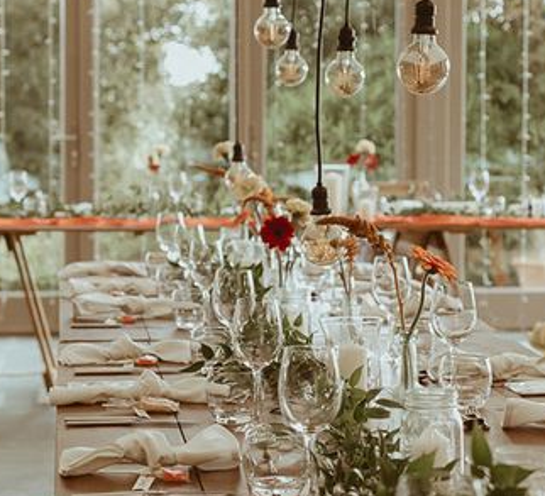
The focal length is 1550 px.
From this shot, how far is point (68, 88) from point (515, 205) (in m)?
2.93

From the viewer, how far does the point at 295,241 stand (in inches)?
188

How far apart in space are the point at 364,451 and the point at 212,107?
7.68 metres

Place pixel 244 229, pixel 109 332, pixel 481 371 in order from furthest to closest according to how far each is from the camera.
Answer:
pixel 244 229 > pixel 109 332 > pixel 481 371

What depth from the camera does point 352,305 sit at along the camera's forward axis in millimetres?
3519

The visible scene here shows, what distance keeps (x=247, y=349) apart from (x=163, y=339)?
54.6 inches

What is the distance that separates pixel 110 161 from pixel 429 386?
23.1 feet

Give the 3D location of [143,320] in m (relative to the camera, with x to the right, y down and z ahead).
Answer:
(-0.38, 0.21, 4.65)

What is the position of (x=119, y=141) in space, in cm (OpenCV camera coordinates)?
(-96, -67, 979)

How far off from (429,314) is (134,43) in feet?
22.6

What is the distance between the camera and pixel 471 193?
9.81 meters

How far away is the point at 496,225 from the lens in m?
8.28

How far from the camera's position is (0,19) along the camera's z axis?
9.74m

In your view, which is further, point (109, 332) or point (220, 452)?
point (109, 332)

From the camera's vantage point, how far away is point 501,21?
32.8 feet

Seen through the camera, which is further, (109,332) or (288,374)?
(109,332)

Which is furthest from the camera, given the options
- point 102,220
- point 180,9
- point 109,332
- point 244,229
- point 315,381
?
point 180,9

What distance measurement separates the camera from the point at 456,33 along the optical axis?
390 inches

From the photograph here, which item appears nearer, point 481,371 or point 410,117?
point 481,371

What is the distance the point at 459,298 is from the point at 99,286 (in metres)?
2.15

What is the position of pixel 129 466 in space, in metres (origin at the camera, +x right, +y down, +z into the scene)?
(-0.24, 0.37, 2.69)

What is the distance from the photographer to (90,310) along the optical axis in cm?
473

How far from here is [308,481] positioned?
7.88 ft
